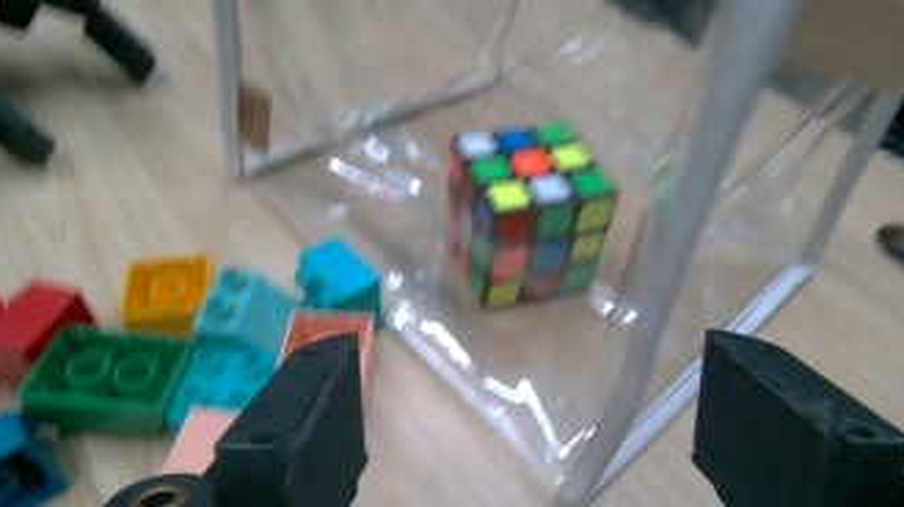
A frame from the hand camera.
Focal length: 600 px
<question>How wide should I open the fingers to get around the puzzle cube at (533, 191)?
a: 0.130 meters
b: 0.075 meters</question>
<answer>b: 0.075 meters</answer>
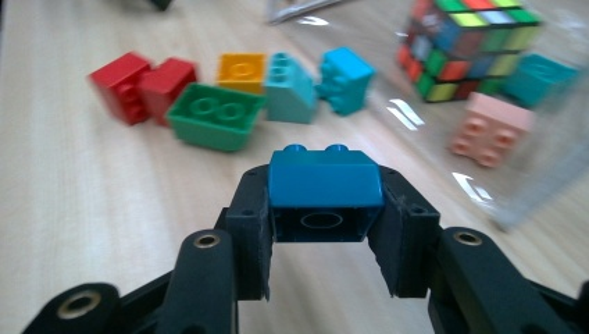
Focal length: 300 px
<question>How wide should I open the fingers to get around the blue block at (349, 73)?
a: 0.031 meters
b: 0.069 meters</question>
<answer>a: 0.031 meters</answer>
